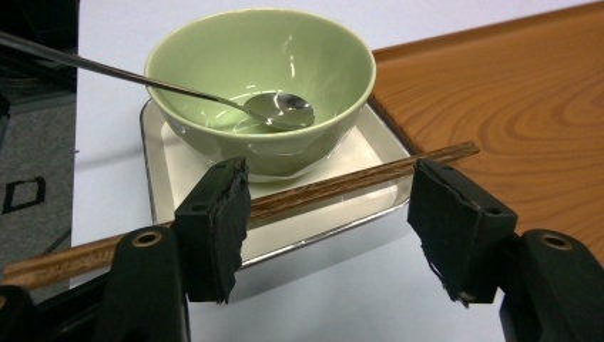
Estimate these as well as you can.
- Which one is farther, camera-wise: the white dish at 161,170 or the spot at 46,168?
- The spot at 46,168.
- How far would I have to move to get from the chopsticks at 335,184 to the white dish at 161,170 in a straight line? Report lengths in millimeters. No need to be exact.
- 107 millimetres.
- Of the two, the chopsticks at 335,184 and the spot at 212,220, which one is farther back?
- The chopsticks at 335,184.
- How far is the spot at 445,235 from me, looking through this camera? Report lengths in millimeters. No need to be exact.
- 82 millimetres.
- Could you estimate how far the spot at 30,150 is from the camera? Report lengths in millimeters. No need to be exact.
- 990 millimetres.
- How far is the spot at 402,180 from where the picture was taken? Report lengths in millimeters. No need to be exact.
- 194 millimetres.
